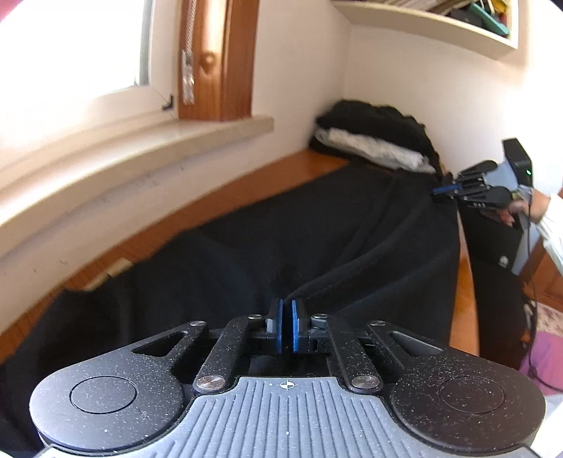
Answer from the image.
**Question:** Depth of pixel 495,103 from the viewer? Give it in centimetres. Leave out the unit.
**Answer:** 59.4

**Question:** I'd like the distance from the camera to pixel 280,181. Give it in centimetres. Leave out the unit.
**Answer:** 48.4

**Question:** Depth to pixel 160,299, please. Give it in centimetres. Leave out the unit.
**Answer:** 21.1

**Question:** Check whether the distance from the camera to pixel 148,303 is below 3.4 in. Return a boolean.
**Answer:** false

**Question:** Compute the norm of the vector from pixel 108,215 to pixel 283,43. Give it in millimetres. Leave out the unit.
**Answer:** 460

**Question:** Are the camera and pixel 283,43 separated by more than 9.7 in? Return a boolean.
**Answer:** true

